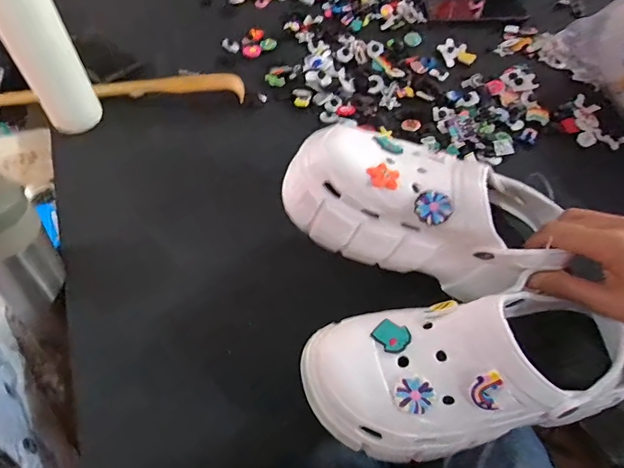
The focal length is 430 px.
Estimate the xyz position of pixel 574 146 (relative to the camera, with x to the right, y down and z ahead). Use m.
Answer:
(0.342, -0.114, 0.576)

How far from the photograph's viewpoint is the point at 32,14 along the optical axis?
16.68 inches

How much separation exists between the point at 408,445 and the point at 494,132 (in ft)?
1.36

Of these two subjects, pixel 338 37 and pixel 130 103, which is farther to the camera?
pixel 338 37

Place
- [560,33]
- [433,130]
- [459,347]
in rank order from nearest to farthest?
1. [459,347]
2. [433,130]
3. [560,33]

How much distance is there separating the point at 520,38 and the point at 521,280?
0.51m

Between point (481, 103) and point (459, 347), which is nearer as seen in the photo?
point (459, 347)

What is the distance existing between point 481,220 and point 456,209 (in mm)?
19

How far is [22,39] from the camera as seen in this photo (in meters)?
0.44

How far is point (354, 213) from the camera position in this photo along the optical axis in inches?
13.27

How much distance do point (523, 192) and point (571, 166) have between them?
0.815 feet

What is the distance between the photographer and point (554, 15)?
31.67 inches

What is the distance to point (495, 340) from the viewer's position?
0.28 m

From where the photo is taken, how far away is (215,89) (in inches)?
22.44

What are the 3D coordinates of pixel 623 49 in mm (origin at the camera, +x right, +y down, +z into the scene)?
(397, -235, 567)

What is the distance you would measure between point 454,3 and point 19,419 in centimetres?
85.1

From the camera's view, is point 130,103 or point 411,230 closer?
point 411,230

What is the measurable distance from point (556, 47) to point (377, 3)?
0.28 metres

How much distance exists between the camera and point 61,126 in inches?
20.94

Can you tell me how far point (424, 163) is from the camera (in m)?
0.35

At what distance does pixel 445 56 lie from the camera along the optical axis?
0.66 metres

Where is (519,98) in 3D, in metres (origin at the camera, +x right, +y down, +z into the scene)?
(0.282, -0.184, 0.598)

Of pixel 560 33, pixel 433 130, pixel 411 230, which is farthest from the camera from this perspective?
pixel 560 33
